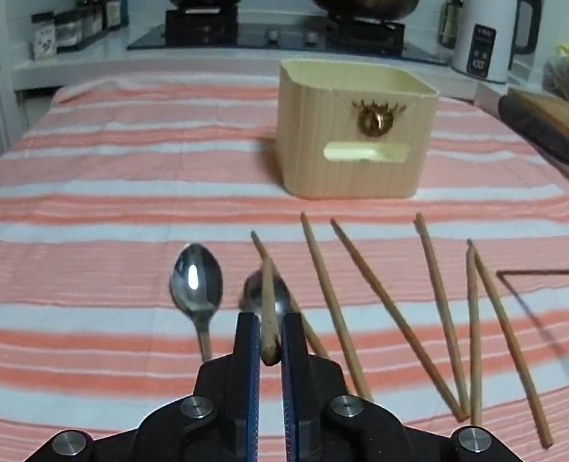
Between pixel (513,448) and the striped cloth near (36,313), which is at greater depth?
The striped cloth near (36,313).
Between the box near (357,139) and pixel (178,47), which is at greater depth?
Pixel (178,47).
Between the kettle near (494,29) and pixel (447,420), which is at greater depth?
The kettle near (494,29).
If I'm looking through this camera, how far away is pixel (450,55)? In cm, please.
106.8 cm.
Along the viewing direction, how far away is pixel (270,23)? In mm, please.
1210 mm.
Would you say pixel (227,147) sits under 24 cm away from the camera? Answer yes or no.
No.
